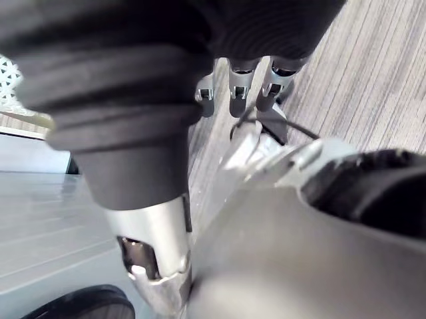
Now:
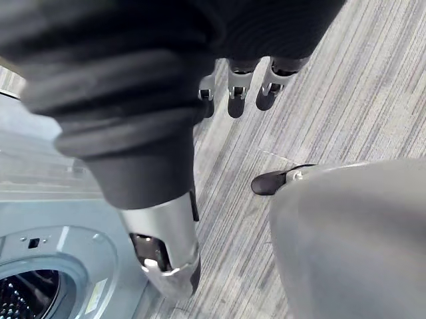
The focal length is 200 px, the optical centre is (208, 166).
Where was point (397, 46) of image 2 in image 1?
[403, 49]
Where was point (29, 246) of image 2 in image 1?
out of view
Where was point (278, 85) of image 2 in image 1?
on the gripper
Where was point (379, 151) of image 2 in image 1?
hidden
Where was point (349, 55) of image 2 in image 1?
[354, 60]
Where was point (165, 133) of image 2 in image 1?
on the gripper
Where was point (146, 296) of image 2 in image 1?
out of view
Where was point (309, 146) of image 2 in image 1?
hidden
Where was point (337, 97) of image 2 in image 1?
[344, 106]
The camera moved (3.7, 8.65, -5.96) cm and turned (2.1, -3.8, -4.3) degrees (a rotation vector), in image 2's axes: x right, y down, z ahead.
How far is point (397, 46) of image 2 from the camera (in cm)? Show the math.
Same point in image 1: (403, 49)
Lens distortion: too large to triangulate
Depth ≈ 53.5 cm
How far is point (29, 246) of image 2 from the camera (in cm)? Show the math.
Same point in image 1: out of view, so can't triangulate
Depth ≈ 32.8 cm
